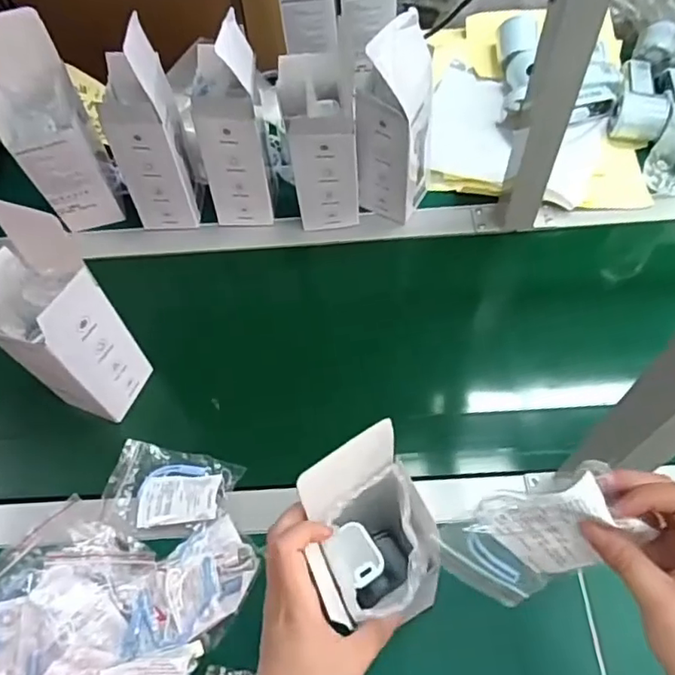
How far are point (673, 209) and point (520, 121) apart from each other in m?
0.232

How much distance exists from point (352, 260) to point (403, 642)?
48.6 centimetres

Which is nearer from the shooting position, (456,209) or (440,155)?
(456,209)

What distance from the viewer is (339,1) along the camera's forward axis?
0.736m

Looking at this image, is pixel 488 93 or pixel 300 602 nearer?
pixel 300 602

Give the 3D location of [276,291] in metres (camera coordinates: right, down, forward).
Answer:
(-0.085, -0.065, 0.817)

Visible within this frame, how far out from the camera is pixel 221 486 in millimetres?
574

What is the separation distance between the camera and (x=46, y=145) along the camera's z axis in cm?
62.4

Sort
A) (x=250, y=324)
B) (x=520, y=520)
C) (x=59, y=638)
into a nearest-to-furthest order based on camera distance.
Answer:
(x=520, y=520) < (x=59, y=638) < (x=250, y=324)

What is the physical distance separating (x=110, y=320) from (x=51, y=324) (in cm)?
7.1

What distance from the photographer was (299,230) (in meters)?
0.740

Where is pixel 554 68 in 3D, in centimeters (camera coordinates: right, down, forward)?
(20.3, -25.2, 54.8)

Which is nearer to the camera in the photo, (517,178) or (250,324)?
(517,178)

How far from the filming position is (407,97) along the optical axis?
1.924 feet

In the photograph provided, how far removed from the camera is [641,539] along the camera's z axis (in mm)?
328

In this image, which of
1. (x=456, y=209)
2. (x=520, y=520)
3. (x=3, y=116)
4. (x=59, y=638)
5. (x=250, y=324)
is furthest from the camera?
(x=250, y=324)

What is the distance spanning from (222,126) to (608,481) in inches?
19.91

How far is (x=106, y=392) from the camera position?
59.1 centimetres

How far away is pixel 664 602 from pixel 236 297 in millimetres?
612

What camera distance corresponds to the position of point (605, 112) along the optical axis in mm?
790

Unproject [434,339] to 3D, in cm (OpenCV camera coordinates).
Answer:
(15.0, 0.3, 90.9)

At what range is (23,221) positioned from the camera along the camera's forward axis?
0.511 m

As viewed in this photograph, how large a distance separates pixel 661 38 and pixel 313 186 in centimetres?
54.5
